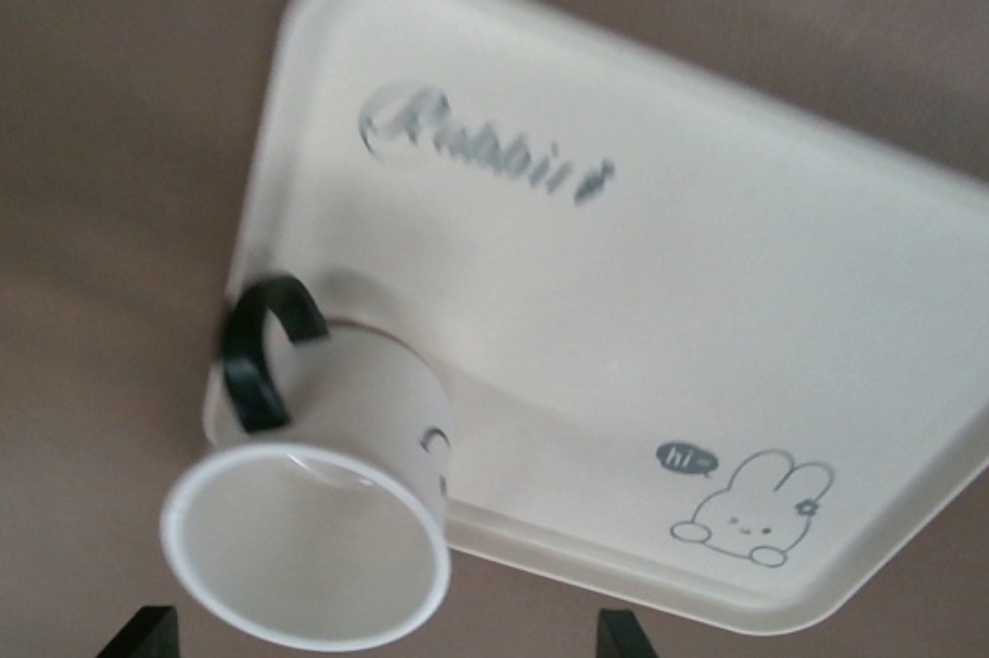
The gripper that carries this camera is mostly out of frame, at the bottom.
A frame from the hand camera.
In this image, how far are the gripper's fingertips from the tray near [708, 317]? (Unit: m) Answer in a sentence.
The distance from the fingertips to the tray is 0.178 meters.
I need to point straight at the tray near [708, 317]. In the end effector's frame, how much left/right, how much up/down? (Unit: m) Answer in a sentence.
Move the gripper 0.115 meters to the right and 0.076 meters up.
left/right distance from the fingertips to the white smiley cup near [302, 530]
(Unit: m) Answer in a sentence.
Centering the tool tip on the white smiley cup calls for a sideways translation of 0.042 meters to the left.
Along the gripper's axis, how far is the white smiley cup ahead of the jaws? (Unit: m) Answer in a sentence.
Along the gripper's pointing direction, the white smiley cup lies ahead of the fingertips by 0.119 meters.
